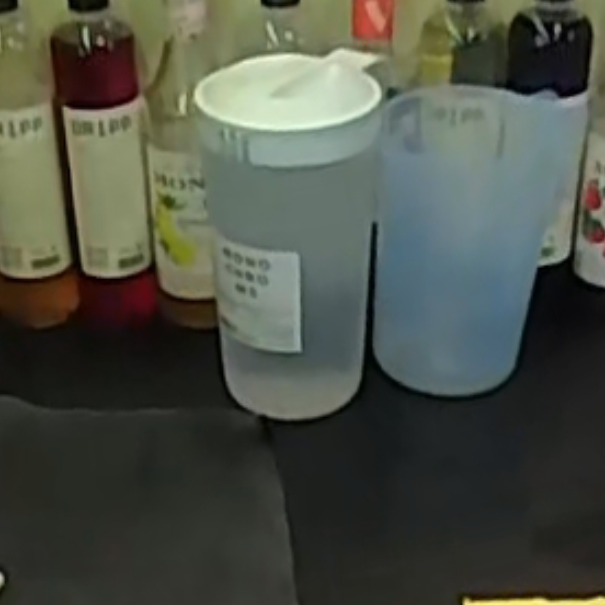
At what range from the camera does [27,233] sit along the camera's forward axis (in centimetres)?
103.5

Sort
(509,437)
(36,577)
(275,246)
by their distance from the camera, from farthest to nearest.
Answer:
(509,437), (275,246), (36,577)

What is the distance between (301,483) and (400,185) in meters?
0.219

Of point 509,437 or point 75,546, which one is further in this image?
point 509,437

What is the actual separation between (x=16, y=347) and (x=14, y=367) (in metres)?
0.017

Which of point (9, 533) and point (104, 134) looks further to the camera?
point (104, 134)

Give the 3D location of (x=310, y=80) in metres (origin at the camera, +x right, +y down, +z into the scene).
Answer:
(0.005, -0.144, 0.893)

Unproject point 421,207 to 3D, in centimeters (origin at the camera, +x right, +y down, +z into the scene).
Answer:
(8.6, -6.8, 97.6)

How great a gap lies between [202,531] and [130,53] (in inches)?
14.10

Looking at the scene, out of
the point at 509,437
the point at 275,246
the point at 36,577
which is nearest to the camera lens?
the point at 36,577

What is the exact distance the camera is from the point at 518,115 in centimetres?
102.6

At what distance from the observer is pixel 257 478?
2.936ft

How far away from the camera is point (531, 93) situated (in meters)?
1.036

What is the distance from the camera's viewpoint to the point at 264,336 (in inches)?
37.73

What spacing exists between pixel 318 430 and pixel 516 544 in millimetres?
182

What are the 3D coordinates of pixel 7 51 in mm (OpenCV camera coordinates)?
(-203, -172, 944)

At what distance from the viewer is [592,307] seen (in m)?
1.103

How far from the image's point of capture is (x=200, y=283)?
1.068 meters

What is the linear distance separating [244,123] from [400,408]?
271mm

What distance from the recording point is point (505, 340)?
42.45 inches

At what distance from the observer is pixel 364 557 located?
0.836 m

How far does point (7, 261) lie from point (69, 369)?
0.370 ft

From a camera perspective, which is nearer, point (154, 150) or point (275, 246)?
point (275, 246)
